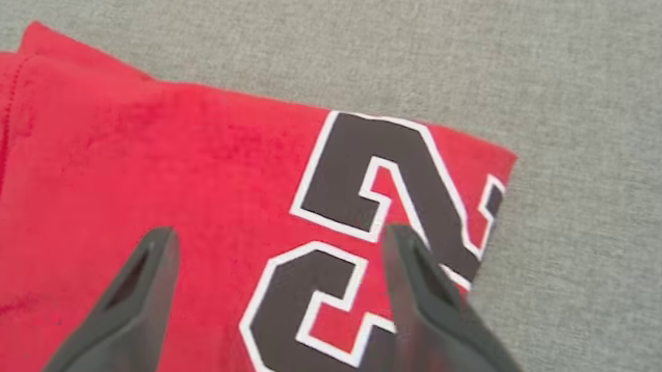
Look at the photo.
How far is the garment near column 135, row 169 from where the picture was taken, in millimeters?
190 mm

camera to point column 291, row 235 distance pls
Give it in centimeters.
17.3 cm

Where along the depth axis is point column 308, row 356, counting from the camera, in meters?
0.157 m

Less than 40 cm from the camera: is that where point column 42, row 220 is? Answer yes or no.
Yes

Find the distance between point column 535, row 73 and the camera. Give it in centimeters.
23.0 cm

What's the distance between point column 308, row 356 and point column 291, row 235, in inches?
1.6 in

